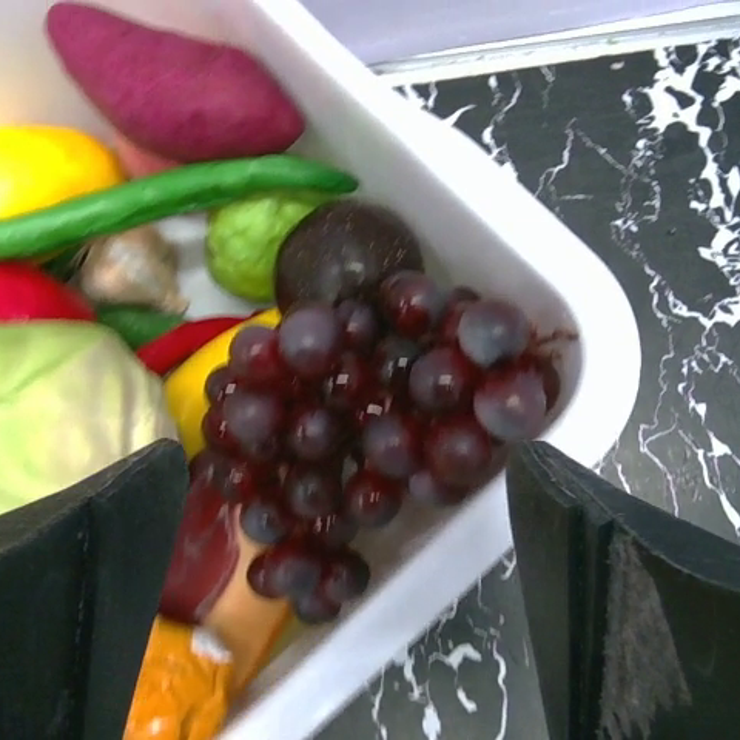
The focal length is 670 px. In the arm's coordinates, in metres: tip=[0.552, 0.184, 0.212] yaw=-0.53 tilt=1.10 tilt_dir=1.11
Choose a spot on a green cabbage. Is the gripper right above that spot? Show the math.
Green cabbage: at (19, 404)
Where the gripper would land: (380, 474)
Offset right in the image ≈ -0.103 m
Offset up in the image ≈ 0.021 m
Image right, in the arm's axes = (cos(yaw), sin(yaw)) = (cos(-0.53), sin(-0.53)) = (0.863, -0.506)
Image up, in the arm's axes = (-sin(yaw), cos(yaw)) = (0.506, 0.863)
Move = offset right * image right + offset up * image up = -0.103 * (0.863, -0.506) + 0.021 * (0.506, 0.863) = (-0.078, 0.070) m
Goal = tip + move = (0.552, 0.184) + (-0.078, 0.070) = (0.474, 0.254) m
Length of the move = sqrt((-0.078)^2 + 0.070^2) = 0.105 m
Lined up (within 0.02 m)? 0.105 >= 0.02, so no
